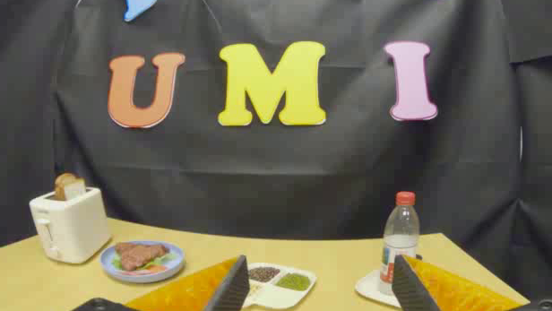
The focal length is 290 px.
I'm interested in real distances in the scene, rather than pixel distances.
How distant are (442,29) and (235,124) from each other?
2.771ft

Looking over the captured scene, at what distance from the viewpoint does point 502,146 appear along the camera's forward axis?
799 mm

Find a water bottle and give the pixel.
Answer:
(401, 237)

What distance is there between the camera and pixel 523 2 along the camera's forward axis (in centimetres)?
64.6

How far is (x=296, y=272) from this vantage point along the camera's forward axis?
0.56 m

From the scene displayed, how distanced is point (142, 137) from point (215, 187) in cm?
33.6

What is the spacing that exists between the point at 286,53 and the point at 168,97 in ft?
1.46

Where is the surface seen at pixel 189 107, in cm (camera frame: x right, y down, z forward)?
(-30.0, -18.1, 94.4)

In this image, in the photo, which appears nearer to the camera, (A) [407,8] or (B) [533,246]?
(B) [533,246]

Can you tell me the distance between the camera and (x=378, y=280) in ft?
1.63

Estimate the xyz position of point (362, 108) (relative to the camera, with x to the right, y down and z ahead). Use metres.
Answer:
(0.277, -0.172, 0.893)

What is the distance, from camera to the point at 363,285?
0.48 metres

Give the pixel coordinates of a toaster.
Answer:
(69, 223)

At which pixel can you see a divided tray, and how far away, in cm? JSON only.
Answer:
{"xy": [280, 283], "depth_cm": 50.7}

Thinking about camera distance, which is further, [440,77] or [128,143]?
[128,143]

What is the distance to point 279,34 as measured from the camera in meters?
0.92

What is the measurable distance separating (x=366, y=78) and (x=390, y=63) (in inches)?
4.41

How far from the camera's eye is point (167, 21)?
952 millimetres

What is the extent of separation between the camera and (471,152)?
0.83m
